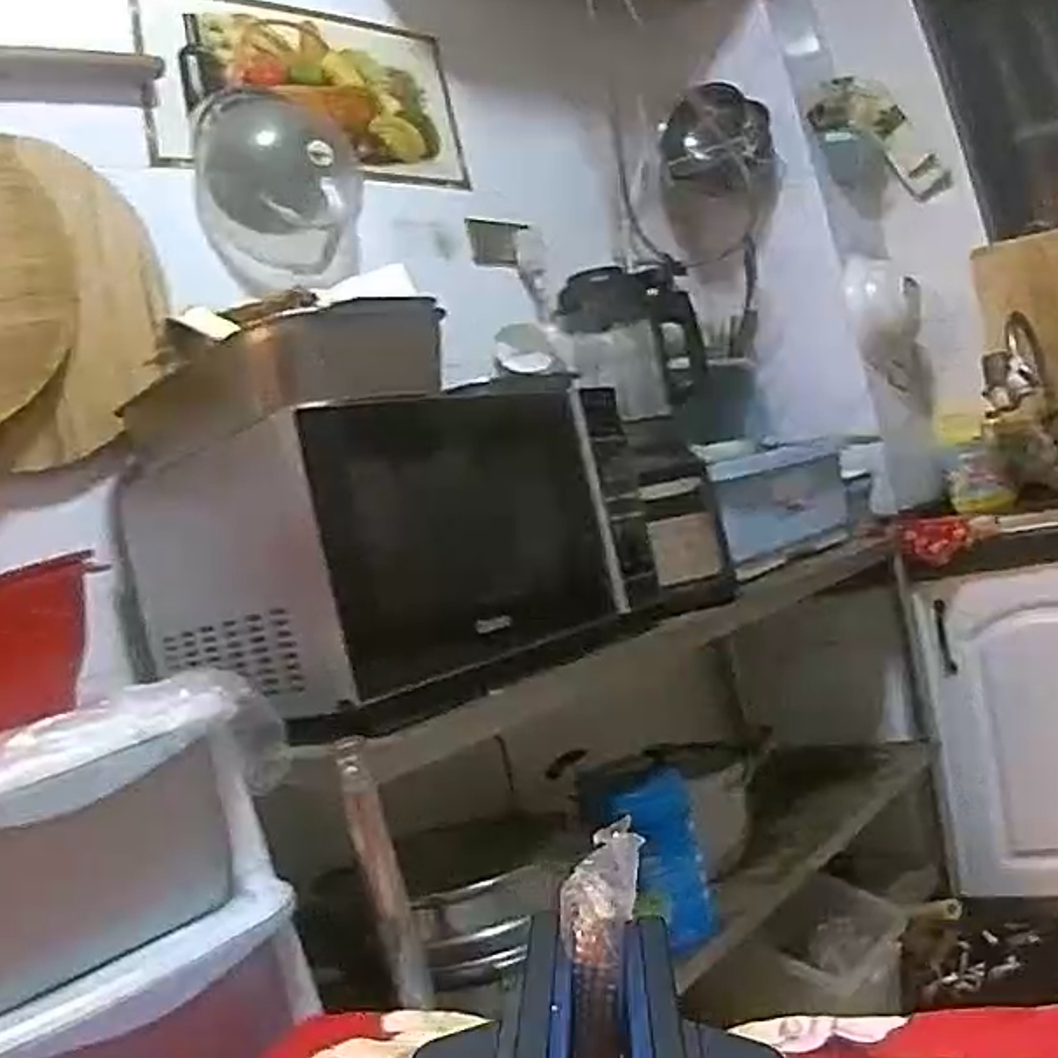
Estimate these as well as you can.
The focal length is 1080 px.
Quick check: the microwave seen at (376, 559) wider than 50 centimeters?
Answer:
no
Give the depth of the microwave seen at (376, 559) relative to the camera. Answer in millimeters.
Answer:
That's 902 millimeters.
